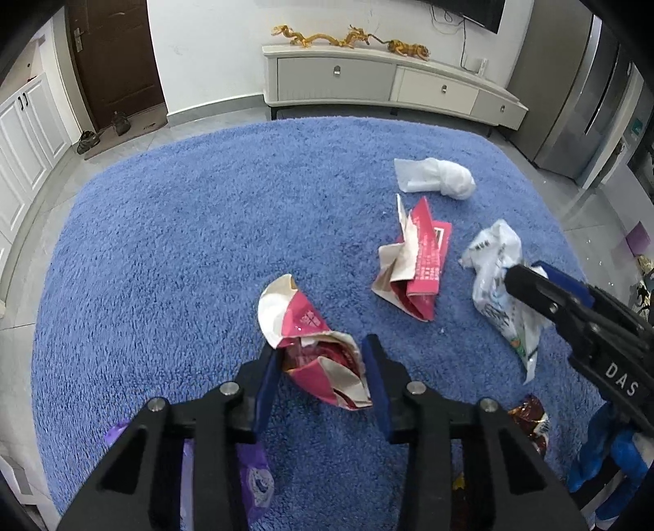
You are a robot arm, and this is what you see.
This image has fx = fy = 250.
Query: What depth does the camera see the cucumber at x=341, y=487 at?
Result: no cucumber in this image
Query: How long would a straight line from the point at x=281, y=458 to the blue rug at x=184, y=245 be?
Result: 150 millimetres
Query: Find the purple wrapper. Give the pixel, then the depth in millimetres.
Result: x=253, y=478, 76 millimetres
